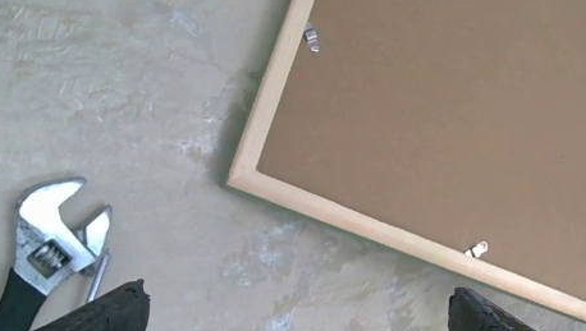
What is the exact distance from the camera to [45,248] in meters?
0.294

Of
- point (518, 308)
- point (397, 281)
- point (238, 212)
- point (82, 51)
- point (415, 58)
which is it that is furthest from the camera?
point (518, 308)

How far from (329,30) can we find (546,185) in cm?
22.6

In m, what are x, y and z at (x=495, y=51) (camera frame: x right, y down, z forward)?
(0.166, -0.092, 0.445)

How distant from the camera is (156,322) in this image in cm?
33.7

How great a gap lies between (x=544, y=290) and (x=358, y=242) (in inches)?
6.41

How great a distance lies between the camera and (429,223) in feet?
1.353

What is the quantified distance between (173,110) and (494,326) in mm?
272

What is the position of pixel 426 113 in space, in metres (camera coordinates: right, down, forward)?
(0.103, -0.040, 0.420)

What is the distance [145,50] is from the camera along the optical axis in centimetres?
33.7

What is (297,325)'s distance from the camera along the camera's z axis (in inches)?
15.58

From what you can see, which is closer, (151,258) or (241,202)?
(151,258)

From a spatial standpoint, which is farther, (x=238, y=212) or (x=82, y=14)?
(x=238, y=212)

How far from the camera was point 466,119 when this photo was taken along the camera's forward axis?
0.431m

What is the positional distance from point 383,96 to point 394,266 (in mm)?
143

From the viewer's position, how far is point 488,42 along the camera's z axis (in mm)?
443

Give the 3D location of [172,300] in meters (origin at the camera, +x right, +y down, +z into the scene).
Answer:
(-0.075, 0.085, 0.343)

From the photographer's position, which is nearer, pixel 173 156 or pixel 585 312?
pixel 173 156

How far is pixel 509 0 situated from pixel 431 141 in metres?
0.143

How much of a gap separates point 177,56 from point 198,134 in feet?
0.161

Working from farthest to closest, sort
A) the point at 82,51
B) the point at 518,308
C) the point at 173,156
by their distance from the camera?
the point at 518,308 → the point at 173,156 → the point at 82,51

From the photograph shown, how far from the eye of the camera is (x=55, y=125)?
0.308 meters

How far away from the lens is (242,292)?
370mm
